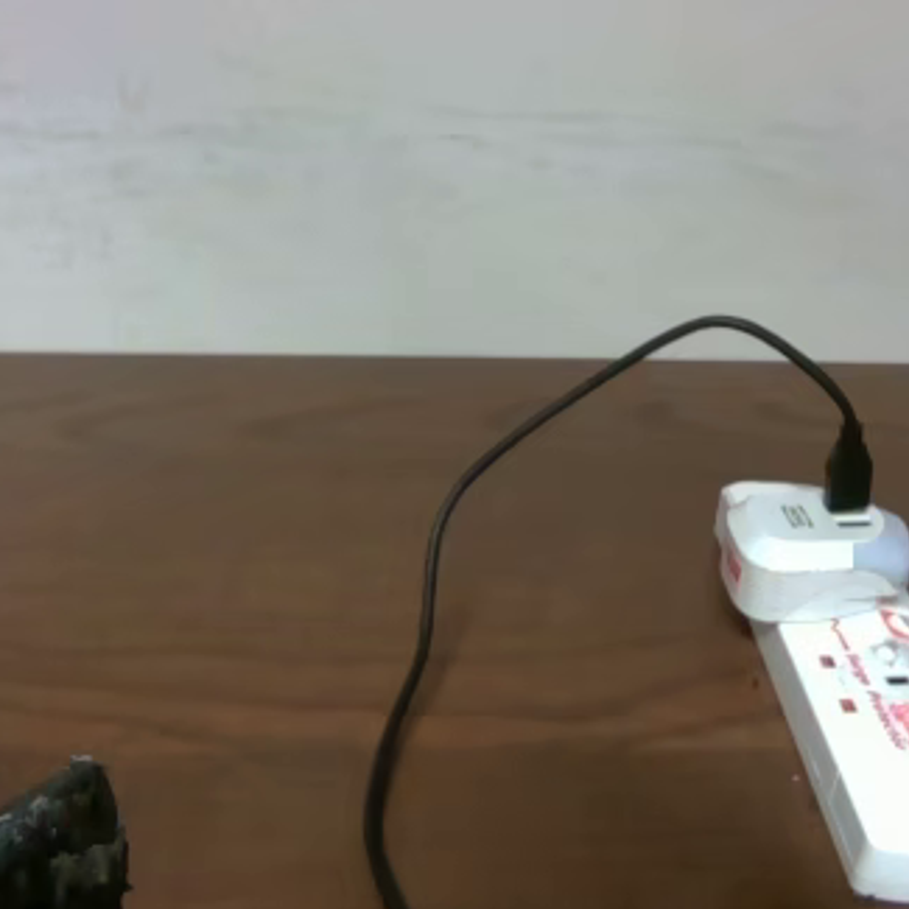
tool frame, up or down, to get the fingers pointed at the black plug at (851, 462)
down
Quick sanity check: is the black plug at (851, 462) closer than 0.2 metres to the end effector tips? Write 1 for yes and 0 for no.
0
